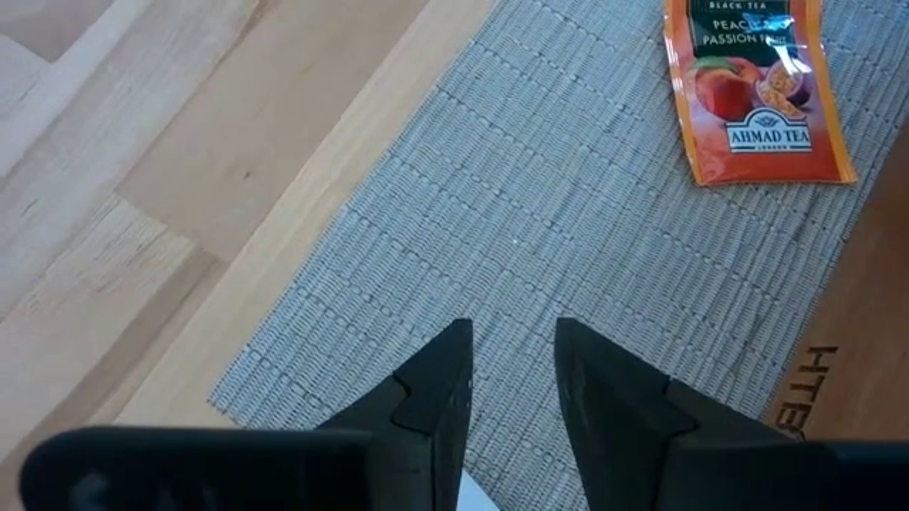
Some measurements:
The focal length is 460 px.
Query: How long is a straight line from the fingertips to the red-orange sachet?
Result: Roughly 14.9 centimetres.
